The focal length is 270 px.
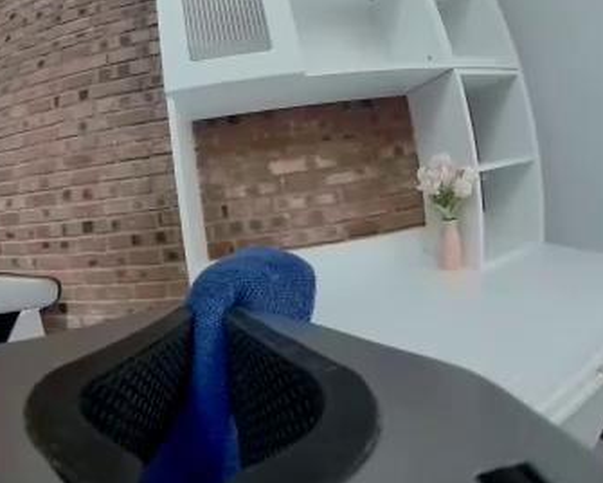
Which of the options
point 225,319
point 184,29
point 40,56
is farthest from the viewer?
point 40,56

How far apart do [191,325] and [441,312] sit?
0.58 metres

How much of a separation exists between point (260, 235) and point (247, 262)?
772mm

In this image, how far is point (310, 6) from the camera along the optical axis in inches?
26.64

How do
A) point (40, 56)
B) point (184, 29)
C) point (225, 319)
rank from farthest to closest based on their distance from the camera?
point (40, 56), point (184, 29), point (225, 319)

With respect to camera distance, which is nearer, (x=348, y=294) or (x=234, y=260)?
(x=234, y=260)

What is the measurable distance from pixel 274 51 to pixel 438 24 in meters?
0.46

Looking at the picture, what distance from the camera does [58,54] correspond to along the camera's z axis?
0.57 m

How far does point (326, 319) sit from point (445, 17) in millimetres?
1042

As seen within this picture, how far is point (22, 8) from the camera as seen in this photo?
0.46 m

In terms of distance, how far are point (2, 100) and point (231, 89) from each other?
993 millimetres

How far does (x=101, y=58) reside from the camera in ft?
2.06

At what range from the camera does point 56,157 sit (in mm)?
661

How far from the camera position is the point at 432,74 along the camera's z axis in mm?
651

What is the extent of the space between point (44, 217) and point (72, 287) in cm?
28.2

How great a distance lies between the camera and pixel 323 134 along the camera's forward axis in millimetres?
868

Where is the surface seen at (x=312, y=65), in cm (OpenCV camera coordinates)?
(6.1, -51.9, 74.1)

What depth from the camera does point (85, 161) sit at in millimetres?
693

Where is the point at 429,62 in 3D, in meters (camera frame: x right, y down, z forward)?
(0.340, -0.406, 0.591)

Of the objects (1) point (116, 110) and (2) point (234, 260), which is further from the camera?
(1) point (116, 110)

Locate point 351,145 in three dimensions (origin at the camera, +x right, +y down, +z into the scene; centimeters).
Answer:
(17.7, -30.9, 89.8)

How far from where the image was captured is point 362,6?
72.1 centimetres

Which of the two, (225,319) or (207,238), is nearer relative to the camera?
(225,319)
